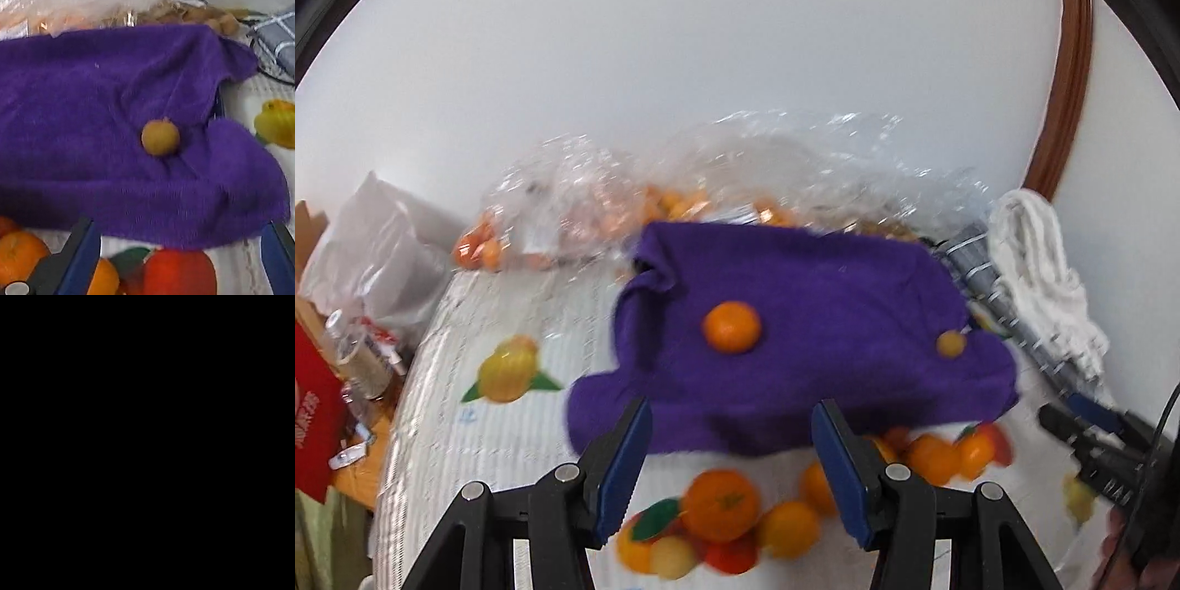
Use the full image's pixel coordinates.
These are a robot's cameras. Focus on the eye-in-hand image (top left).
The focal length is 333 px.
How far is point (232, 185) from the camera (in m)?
0.187
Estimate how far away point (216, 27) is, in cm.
36.5
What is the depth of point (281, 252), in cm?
9.3
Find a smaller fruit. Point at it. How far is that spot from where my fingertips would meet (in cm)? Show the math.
Where the fingertips would meet: pixel (182, 232), depth ≈ 12.9 cm
Smaller fruit: pixel (160, 137), depth ≈ 23.2 cm
Forward = object depth − fingertip depth = 23.2 − 12.9 = 10.3 cm
Right of the fingertips ≈ -1.4 cm
Down from the fingertips ≈ -3.9 cm
Total distance = √(forward² + right² + down²) = √(10.3² + (-1.4)² + (-3.9)²) = 11.1 cm
